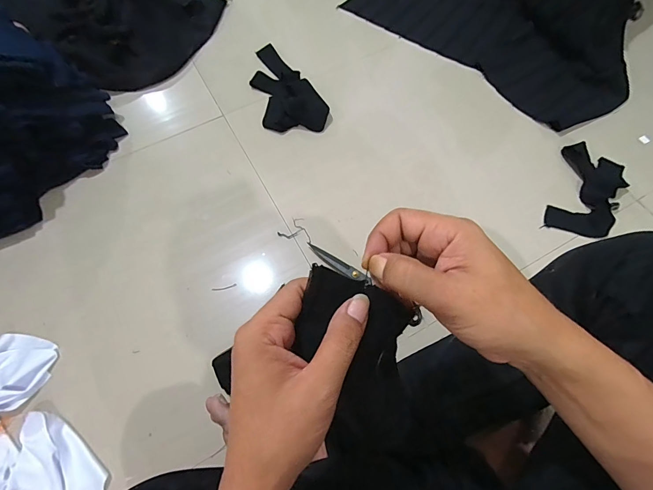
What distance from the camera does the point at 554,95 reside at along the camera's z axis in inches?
31.81

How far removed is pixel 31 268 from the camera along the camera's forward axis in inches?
24.30

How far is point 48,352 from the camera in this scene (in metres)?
0.561

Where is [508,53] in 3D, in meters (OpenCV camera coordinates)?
(0.430, -0.452, 0.830)

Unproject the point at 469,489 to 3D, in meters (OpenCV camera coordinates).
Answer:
(0.171, 0.291, 0.417)

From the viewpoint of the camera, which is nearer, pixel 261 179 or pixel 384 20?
pixel 261 179

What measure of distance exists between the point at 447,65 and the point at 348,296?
2.423ft

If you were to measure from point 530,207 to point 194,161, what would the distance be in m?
0.665

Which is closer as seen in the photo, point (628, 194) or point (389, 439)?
point (389, 439)

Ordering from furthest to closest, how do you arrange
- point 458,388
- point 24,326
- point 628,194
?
1. point 628,194
2. point 24,326
3. point 458,388

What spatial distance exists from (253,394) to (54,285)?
1.902ft

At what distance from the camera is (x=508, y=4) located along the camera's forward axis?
0.854m

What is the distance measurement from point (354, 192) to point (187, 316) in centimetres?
37.7

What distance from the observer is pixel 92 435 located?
20.34 inches

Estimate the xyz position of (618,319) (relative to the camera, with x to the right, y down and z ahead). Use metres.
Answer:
(0.264, 0.067, 0.317)

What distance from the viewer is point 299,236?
64.6cm

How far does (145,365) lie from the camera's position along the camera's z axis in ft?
1.834

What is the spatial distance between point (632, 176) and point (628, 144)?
0.081m

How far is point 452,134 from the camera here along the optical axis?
28.67 inches

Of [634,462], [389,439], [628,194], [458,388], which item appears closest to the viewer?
[634,462]

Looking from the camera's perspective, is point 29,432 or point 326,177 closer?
point 29,432

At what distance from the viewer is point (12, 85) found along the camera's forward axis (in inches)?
23.13

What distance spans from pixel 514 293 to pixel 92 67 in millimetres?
910
